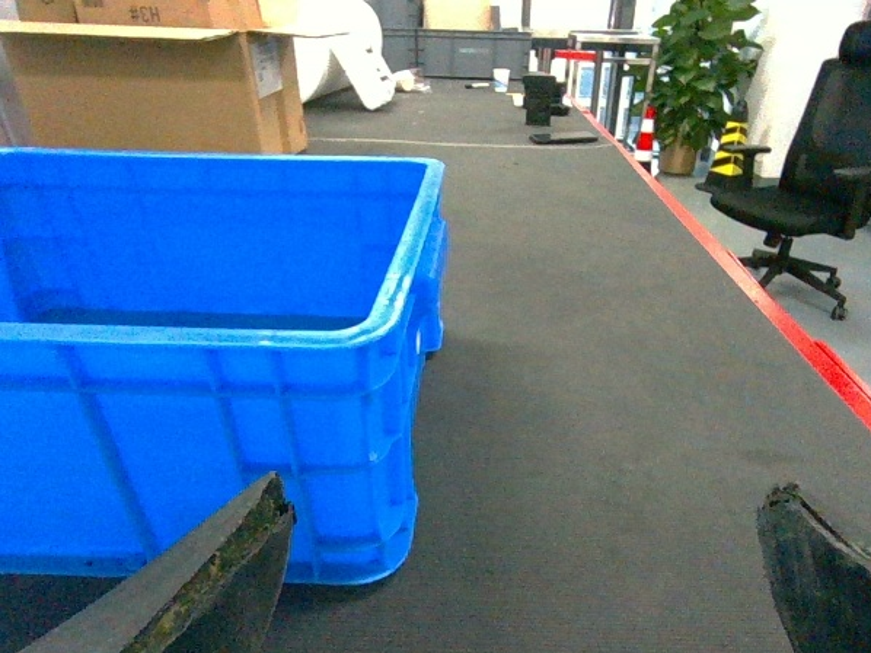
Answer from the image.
[request] Where's the blue box seen at column 206, row 353 relative to the claw, left or right?
[reply] left
[request] How far ahead along the tool axis is the blue box seen at column 206, row 353 from the TCP (millimetres)? No need to be exact.
[reply] roughly 139 millimetres
